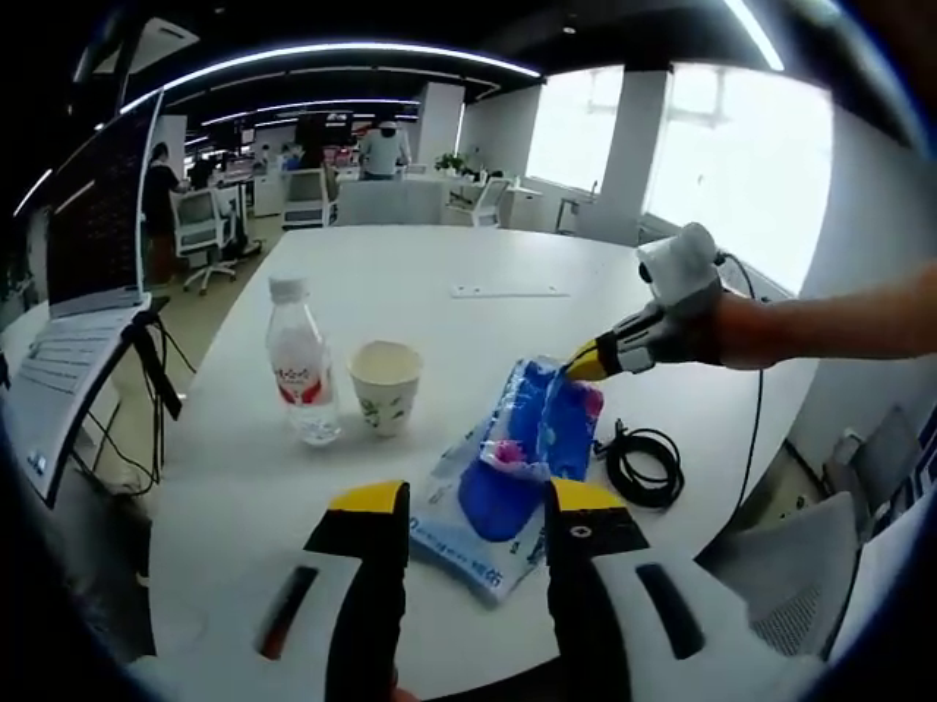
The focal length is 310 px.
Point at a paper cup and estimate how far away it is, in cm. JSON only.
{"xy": [385, 369], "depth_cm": 30.2}
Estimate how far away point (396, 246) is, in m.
0.82
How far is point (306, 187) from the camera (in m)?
2.04
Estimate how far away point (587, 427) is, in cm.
28.3
